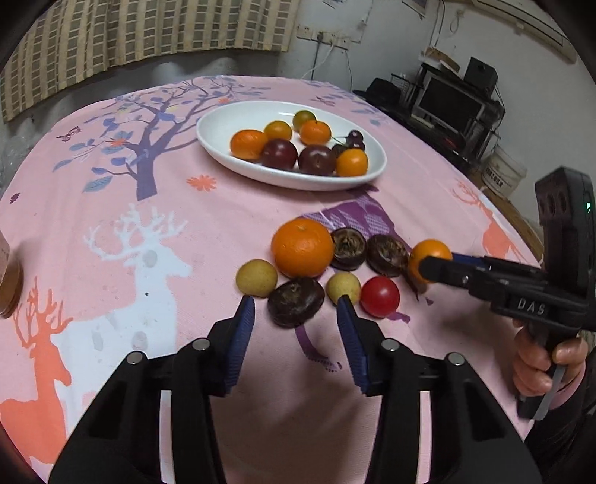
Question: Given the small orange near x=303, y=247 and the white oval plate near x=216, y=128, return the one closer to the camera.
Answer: the small orange

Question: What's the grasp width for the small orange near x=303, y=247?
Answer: 0.042 m

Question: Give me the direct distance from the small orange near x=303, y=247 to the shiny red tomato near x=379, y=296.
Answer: 0.063 m

